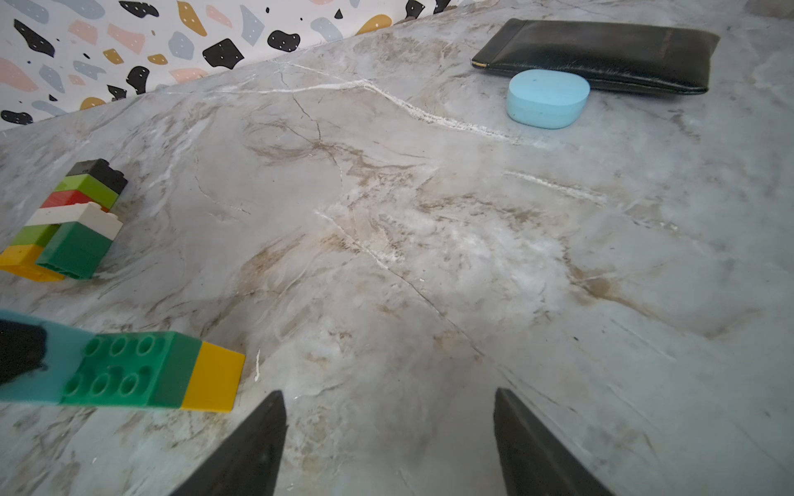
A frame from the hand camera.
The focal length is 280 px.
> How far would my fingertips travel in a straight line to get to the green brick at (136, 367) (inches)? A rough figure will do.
5
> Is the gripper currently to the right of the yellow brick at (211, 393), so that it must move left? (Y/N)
Y
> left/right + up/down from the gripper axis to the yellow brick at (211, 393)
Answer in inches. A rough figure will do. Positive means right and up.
-4, -2
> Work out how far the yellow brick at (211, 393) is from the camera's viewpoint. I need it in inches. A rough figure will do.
6
